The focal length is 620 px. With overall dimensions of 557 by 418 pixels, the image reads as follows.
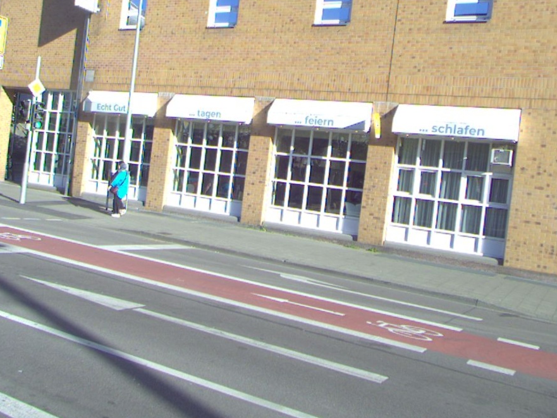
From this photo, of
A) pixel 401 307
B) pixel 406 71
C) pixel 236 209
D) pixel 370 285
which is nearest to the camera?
pixel 401 307

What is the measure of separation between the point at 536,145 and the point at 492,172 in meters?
1.24

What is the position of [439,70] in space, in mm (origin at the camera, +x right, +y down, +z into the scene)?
(4271, -3563, 16860)

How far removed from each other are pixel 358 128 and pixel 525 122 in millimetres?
4230

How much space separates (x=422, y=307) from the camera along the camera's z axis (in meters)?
10.5

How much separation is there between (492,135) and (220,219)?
335 inches

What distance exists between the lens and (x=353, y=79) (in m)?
18.0

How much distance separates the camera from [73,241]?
40.7 ft

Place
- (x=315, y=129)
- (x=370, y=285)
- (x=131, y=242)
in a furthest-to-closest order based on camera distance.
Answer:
(x=315, y=129), (x=131, y=242), (x=370, y=285)

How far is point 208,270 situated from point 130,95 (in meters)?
10.3

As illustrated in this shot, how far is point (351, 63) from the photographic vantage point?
59.1ft

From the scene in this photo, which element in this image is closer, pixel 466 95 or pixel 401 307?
pixel 401 307

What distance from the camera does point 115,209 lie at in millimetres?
18207

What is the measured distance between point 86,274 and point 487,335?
5.67m

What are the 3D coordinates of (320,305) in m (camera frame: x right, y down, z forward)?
(0.60, 1.34, 9.20)

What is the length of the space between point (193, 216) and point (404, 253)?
7019mm

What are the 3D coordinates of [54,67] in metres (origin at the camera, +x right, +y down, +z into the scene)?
(-8.80, -5.32, 23.75)

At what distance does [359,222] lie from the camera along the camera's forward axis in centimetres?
1802

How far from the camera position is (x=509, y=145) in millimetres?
16267

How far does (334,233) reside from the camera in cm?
1827

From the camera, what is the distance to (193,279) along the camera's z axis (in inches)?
389

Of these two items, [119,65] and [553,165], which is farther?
[119,65]

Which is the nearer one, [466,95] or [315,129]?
[466,95]
